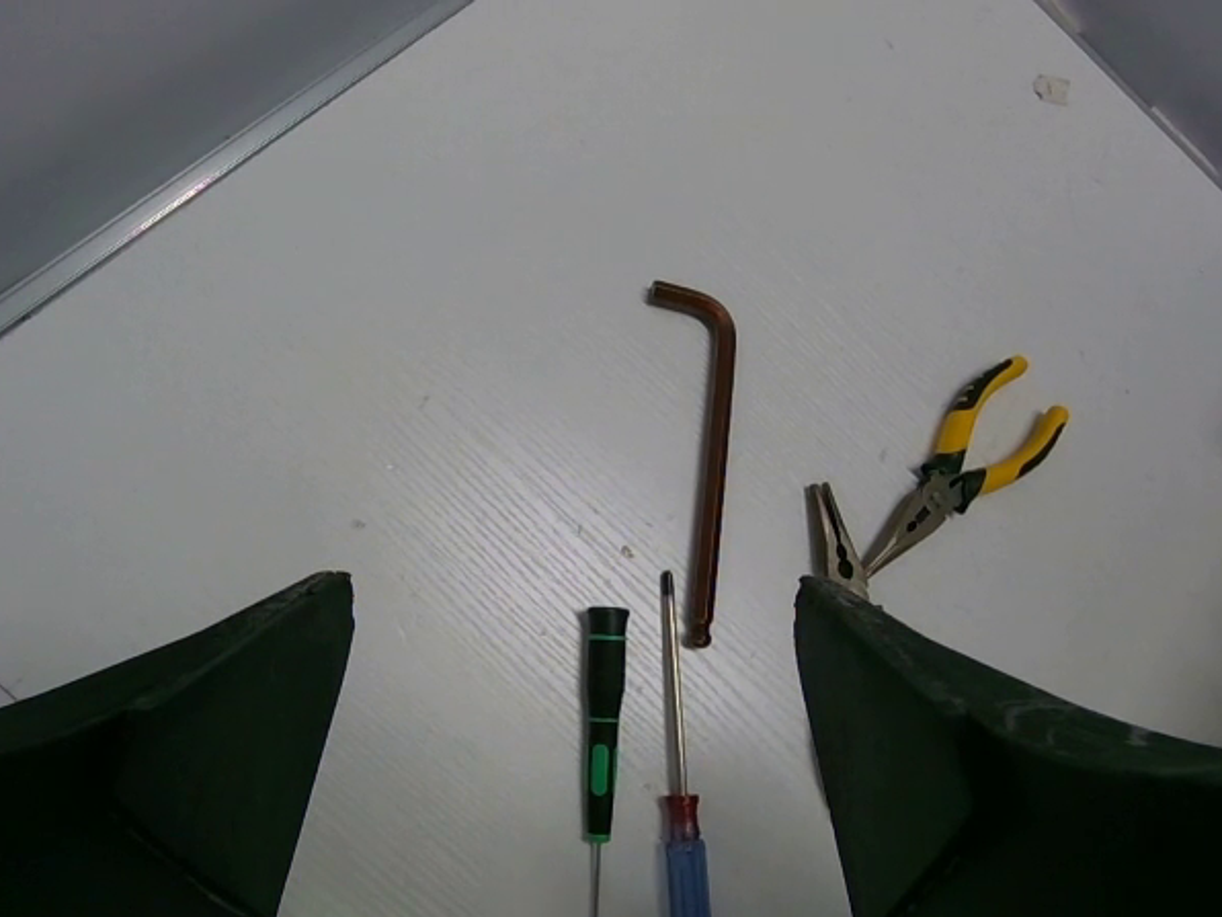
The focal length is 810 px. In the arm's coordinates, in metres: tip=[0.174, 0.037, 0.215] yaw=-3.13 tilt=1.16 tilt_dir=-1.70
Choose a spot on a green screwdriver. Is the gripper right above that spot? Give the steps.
Green screwdriver: at (605, 624)
Where the gripper would land: (436, 657)
Error right in the picture ≈ 0.070 m
Error up in the picture ≈ 0.015 m
Picture right, in the arm's axes = (cos(yaw), sin(yaw)) = (cos(-3.13), sin(-3.13)) = (-1.000, -0.012)
Picture up, in the arm's axes = (-sin(yaw), cos(yaw)) = (0.012, -1.000)
Move = error right × picture right + error up × picture up = 0.070 × (-1.000, -0.012) + 0.015 × (0.012, -1.000) = (-0.070, -0.016) m
Target = tip + move = (0.174, 0.037) + (-0.070, -0.016) = (0.104, 0.021) m
Length of the move = √((-0.070)² + (-0.016)²) = 0.072 m
Lined up (within 0.02 m)? 0.072 ≥ 0.02, so no
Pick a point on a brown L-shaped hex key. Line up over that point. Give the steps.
Brown L-shaped hex key: at (665, 296)
Where the gripper would land: (436, 657)
Error right in the picture ≈ 0.102 m
Error up in the picture ≈ 0.180 m
Picture right, in the arm's axes = (cos(yaw), sin(yaw)) = (cos(-3.13), sin(-3.13)) = (-1.000, -0.012)
Picture up, in the arm's axes = (-sin(yaw), cos(yaw)) = (0.012, -1.000)
Move = error right × picture right + error up × picture up = 0.102 × (-1.000, -0.012) + 0.180 × (0.012, -1.000) = (-0.100, -0.181) m
Target = tip + move = (0.174, 0.037) + (-0.100, -0.181) = (0.074, -0.144) m
Length of the move = √((-0.100)² + (-0.181)²) = 0.207 m
Lined up before moving (within 0.02 m)? 0.207 ≥ 0.02, so no
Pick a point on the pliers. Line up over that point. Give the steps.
Pliers: at (948, 491)
Where the gripper would land: (436, 657)
Error right in the picture ≈ 0.255 m
Error up in the picture ≈ 0.090 m
Picture right, in the arm's axes = (cos(yaw), sin(yaw)) = (cos(-3.13), sin(-3.13)) = (-1.000, -0.012)
Picture up, in the arm's axes = (-sin(yaw), cos(yaw)) = (0.012, -1.000)
Move = error right × picture right + error up × picture up = 0.255 × (-1.000, -0.012) + 0.090 × (0.012, -1.000) = (-0.254, -0.093) m
Target = tip + move = (0.174, 0.037) + (-0.254, -0.093) = (-0.080, -0.056) m
Length of the move = √((-0.254)² + (-0.093)²) = 0.270 m
Lined up before moving (within 0.02 m)? 0.270 ≥ 0.02, so no
